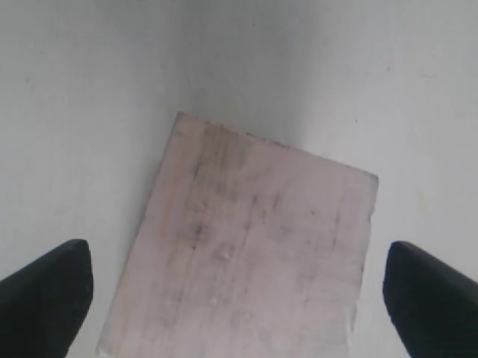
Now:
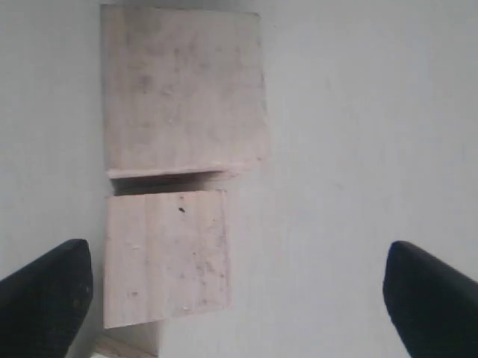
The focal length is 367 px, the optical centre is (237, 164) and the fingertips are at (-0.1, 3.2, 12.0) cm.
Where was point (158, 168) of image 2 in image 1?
out of view
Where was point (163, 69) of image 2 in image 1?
[228, 220]
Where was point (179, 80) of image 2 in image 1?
[245, 243]
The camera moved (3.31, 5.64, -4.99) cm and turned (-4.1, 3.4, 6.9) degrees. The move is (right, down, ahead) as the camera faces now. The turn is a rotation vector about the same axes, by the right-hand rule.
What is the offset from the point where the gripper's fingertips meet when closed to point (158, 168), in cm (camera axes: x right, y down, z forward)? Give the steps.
Match in image 1: out of view, so can't triangulate
Depth by eye ≈ 16.8 cm
Right of the camera = (x - centre x) * depth / focal length = (158 - 237) * 16.8 / 367 = -3.6 cm
Down from the camera = (y - centre y) * depth / focal length = (168 - 164) * 16.8 / 367 = 0.2 cm
Offset = (right, down, depth) - fingertips = (-3.6, 0.2, 16.8) - (-0.1, 3.2, 12.0) = (-3.5, -3.0, 4.8) cm
Would the fingertips close on that exact spot? no
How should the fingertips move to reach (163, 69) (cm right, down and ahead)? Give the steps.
Match in image 1: (228, 220)
Lens distortion: small
With the camera's turn undone = (228, 220) rotated by (4.1, -3.4, -6.9) degrees = (212, 196)
Parallax in y = 196 - 69 = 127 px
Pixels from centre = 196 - 164 = 32 px
Depth = (focal length * move down - pixels from centre * move ahead) / parallax = (367 * 5.64 - 32 * (-4.99)) / 127 = (2069.88 - (-159.68)) / 127 = 2229.56 / 127 = 17.6 cm
Right of the camera = (x - centre x) * depth / focal length = (163 - 237) * 17.6 / 367 = -3.5 cm
Down from the camera = (y - centre y) * depth / focal length = (69 - 164) * 17.6 / 367 = -4.6 cm
Offset = (right, down, depth) - fingertips = (-3.5, -4.6, 17.6) - (-0.1, 3.2, 12.0) = (-3.4, -7.8, 5.6) cm
Would the fingertips close on that exact spot? no
